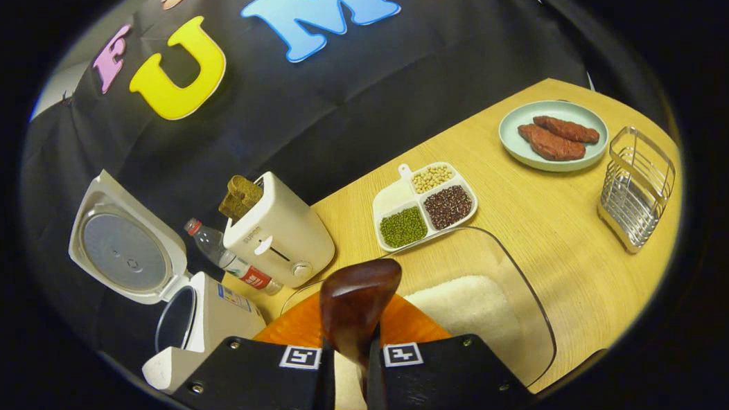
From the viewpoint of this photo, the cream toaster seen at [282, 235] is 290 mm away.
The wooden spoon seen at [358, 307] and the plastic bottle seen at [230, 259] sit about 317 mm from each other.
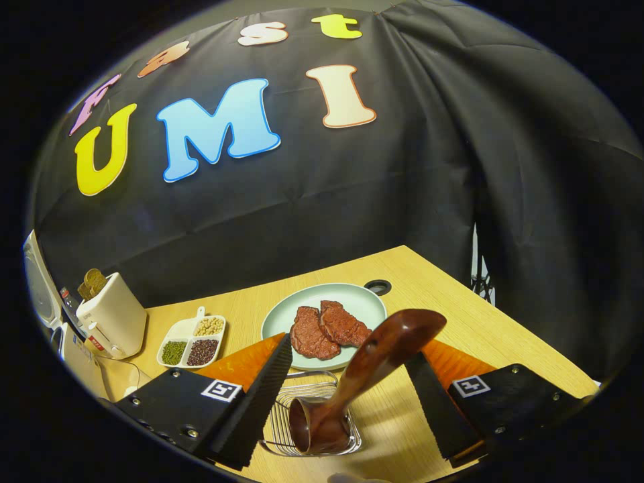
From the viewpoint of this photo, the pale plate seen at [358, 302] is 345 mm away.
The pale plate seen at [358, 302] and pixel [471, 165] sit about 586 mm from each other.
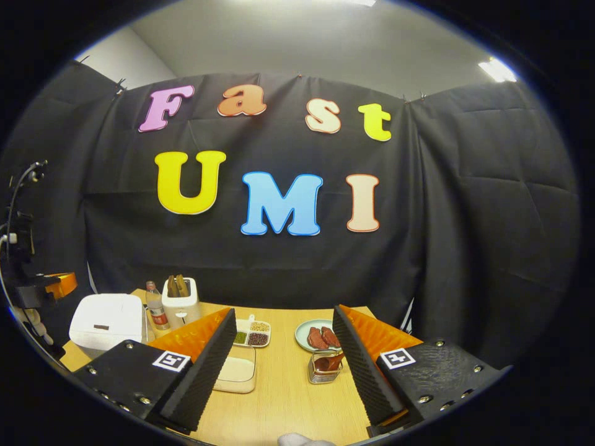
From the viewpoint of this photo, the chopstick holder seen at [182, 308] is 483 mm away.
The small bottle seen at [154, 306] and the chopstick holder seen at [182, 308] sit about 110 mm from each other.
